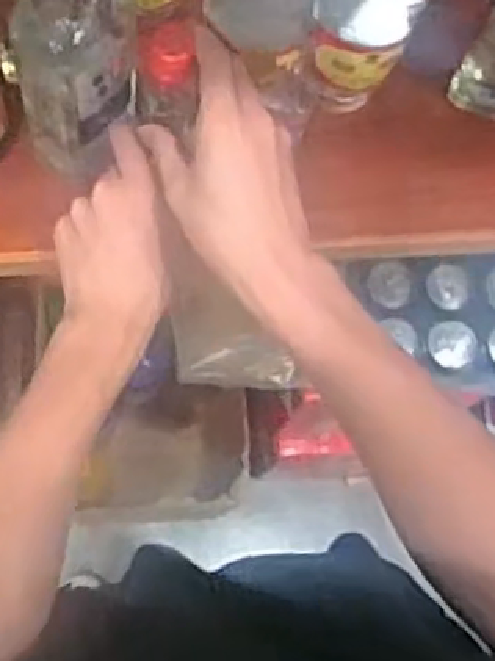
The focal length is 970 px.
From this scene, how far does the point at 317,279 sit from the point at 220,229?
0.06 metres

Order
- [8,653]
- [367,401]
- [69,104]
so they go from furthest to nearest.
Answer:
[69,104], [367,401], [8,653]

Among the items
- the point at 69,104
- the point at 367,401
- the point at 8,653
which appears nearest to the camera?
the point at 8,653

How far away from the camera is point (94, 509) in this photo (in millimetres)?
1525

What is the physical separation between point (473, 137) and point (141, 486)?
0.96 metres

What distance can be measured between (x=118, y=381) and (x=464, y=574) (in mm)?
219

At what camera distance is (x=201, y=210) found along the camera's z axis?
1.819 feet

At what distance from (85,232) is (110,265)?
29mm

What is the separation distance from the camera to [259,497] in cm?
172.2

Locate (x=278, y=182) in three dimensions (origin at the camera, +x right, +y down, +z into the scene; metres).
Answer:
(0.017, -0.085, 0.556)

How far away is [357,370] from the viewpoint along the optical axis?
53.4 centimetres

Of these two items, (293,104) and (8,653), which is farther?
(293,104)

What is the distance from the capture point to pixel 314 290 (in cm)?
54.7

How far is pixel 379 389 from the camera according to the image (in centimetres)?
53.0

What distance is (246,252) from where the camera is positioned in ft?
1.79

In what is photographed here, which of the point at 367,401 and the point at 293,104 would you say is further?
the point at 293,104

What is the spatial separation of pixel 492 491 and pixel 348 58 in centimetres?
32.6

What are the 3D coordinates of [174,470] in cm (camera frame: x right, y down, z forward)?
(-12.2, 22.9, 160.4)

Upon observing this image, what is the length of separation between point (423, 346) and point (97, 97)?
610mm

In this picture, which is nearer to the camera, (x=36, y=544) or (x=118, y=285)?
(x=36, y=544)

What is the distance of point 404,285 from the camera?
3.663 feet

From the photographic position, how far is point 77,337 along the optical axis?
59.0cm

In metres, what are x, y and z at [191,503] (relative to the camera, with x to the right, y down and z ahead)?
(-0.083, 0.248, 1.409)
